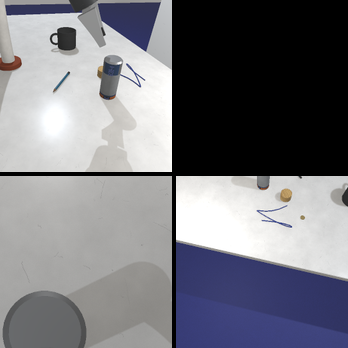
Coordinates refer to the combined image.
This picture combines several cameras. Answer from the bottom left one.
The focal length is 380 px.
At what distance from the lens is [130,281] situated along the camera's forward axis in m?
0.388

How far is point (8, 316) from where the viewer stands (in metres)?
0.232

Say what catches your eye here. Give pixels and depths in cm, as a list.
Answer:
- can (45, 333): 23.1 cm

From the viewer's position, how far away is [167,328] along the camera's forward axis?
382mm

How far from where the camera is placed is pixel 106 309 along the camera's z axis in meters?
0.377
